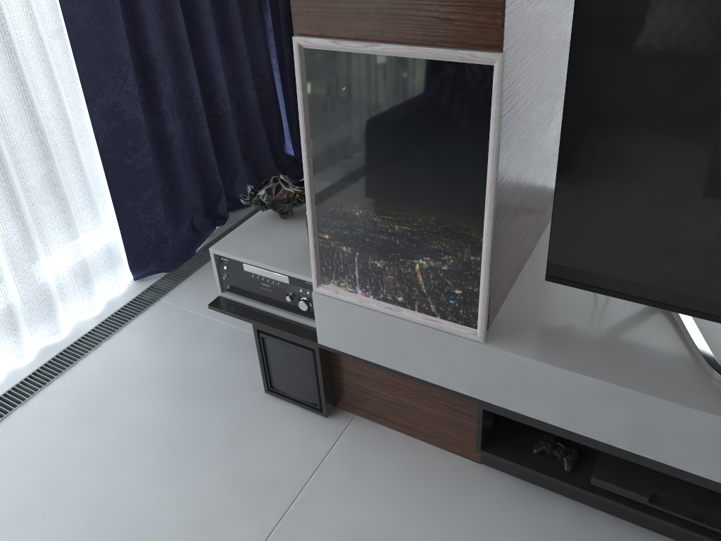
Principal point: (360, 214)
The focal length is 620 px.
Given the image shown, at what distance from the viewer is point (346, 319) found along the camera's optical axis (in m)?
1.72

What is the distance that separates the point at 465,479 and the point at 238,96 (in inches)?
82.6

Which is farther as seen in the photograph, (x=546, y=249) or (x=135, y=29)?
(x=135, y=29)

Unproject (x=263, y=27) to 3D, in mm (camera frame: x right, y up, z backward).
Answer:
(-488, 944, -3137)

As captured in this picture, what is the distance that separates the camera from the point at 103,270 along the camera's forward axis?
260 cm

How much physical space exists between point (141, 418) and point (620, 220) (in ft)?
5.23

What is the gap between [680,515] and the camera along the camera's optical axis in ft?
4.80

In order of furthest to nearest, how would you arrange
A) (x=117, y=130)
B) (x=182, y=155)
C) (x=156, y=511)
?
(x=182, y=155) → (x=117, y=130) → (x=156, y=511)

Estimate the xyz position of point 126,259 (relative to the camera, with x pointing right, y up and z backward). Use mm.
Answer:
(-1029, -196, -2734)

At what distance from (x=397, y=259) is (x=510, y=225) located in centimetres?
29

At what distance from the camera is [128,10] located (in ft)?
8.06

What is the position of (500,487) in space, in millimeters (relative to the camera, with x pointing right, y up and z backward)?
(393, -763, -1741)

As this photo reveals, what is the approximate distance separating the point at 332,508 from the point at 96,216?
4.90ft

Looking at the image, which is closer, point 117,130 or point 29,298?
point 29,298

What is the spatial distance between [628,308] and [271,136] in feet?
7.44

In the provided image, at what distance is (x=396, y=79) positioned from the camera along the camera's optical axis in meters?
1.35

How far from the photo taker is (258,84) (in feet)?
10.6

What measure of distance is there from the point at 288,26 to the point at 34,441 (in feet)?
7.07

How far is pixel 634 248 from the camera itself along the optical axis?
1429 mm

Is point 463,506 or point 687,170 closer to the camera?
point 687,170

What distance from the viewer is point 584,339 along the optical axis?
4.97 feet

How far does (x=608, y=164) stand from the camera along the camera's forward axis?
137cm

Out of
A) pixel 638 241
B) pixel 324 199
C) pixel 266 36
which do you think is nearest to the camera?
pixel 638 241
